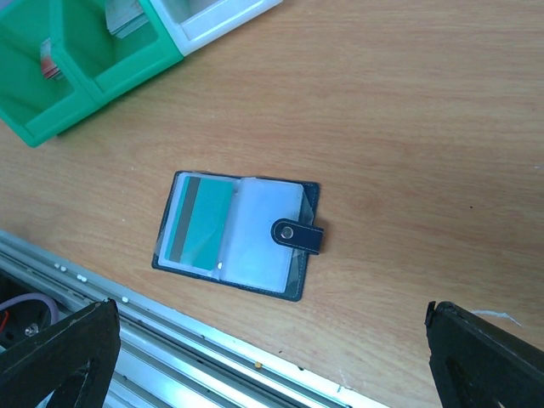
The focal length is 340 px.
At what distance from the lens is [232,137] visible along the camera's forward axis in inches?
13.52

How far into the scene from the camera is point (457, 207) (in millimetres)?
250

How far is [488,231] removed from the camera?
23.9 cm

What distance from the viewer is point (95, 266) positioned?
37.3 centimetres

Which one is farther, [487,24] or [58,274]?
[58,274]

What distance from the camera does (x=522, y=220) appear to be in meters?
0.233

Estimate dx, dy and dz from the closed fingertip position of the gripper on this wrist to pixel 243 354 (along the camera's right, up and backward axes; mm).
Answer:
(-23, -99, -194)

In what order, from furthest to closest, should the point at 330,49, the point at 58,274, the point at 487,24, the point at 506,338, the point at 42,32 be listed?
the point at 42,32 → the point at 58,274 → the point at 330,49 → the point at 487,24 → the point at 506,338

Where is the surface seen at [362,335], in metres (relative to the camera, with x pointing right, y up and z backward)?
(0.071, -0.102, -0.254)

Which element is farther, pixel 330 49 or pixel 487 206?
pixel 330 49

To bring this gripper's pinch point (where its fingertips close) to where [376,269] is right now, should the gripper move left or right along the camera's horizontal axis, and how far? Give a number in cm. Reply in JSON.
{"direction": "right", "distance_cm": 8.3}

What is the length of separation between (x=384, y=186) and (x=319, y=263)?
8.4 cm

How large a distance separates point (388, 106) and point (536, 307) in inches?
7.22

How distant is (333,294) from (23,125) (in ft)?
1.382

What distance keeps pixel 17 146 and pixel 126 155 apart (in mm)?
221

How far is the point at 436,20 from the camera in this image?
0.291 metres

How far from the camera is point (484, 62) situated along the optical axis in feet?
0.878

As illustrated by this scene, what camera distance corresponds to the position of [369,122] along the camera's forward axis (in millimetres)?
292

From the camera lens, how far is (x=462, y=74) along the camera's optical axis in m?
0.272

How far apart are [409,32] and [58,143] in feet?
1.464

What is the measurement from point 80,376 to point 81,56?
0.401 metres

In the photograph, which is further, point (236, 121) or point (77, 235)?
point (77, 235)

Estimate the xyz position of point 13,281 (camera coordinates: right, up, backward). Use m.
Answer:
(-0.314, -0.098, -0.405)

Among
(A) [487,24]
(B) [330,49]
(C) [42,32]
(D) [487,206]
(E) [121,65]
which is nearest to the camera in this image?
(D) [487,206]

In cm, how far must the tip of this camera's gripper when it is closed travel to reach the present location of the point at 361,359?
19.0

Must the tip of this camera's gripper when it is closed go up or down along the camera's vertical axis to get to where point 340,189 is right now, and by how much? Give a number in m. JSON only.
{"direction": "up", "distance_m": 0.045}

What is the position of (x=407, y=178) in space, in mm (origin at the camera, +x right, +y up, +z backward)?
(111, 18, -269)
